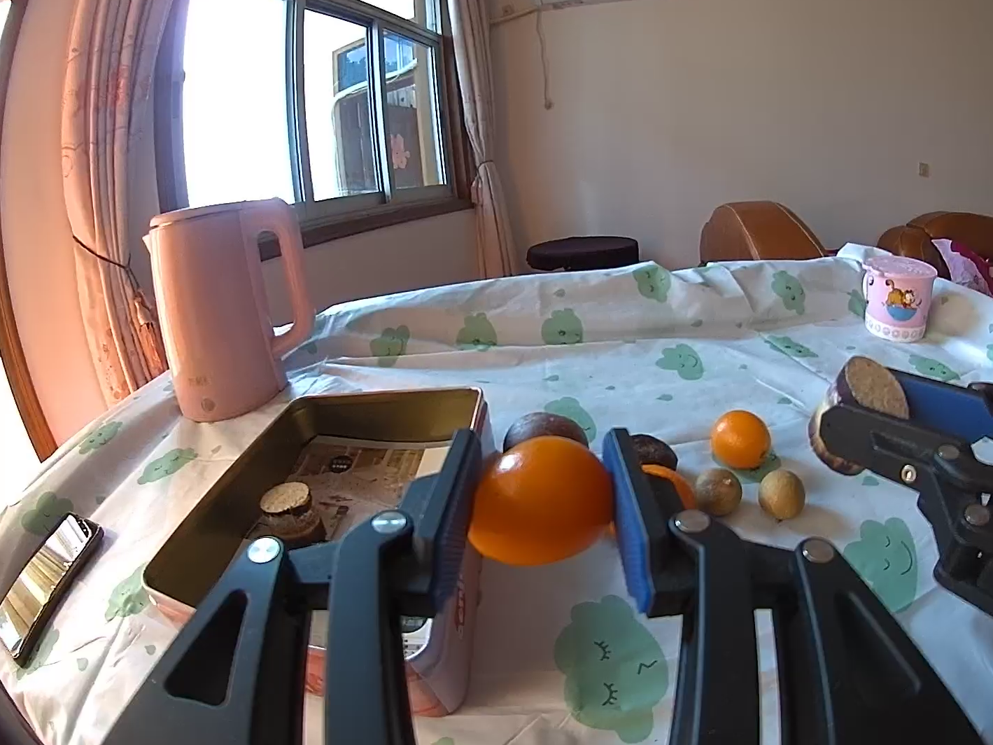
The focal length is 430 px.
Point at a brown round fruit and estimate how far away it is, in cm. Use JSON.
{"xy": [551, 423], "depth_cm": 23.7}
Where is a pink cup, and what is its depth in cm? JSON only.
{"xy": [897, 285], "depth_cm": 35.3}
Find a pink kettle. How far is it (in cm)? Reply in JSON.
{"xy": [224, 351], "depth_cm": 34.3}
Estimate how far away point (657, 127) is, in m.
2.295
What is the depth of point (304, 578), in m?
0.062
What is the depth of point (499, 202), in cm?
240.4
